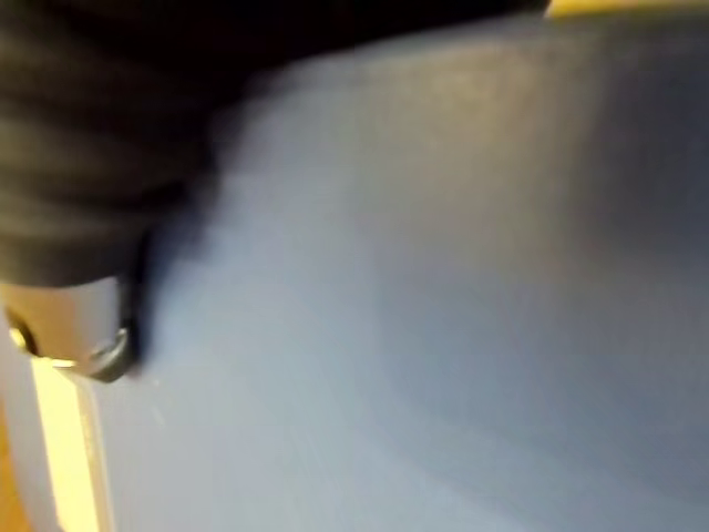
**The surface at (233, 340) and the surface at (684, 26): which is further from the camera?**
surface at (233, 340)

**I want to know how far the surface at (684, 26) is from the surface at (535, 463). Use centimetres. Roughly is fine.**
13

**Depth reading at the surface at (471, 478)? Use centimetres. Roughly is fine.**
12

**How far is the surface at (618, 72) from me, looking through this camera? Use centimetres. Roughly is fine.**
9

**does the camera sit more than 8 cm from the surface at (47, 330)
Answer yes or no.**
yes

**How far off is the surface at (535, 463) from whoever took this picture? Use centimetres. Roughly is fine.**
11

